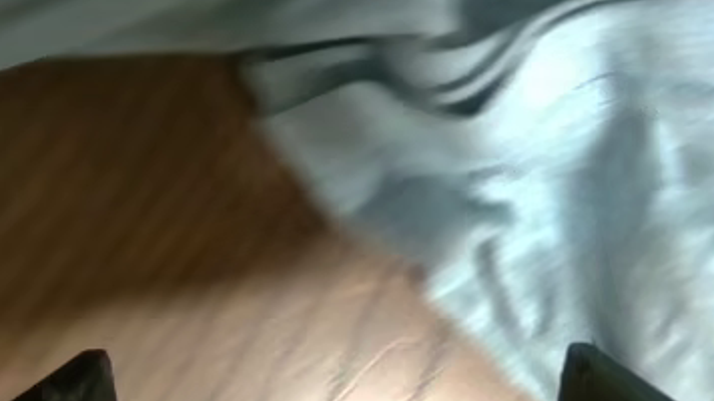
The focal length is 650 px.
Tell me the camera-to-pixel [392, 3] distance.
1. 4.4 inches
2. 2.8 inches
1
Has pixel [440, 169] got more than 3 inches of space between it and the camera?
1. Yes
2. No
1
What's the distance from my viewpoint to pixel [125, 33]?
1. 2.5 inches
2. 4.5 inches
2
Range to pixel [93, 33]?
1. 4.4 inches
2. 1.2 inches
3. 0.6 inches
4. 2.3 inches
1
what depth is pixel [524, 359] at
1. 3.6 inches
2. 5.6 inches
2
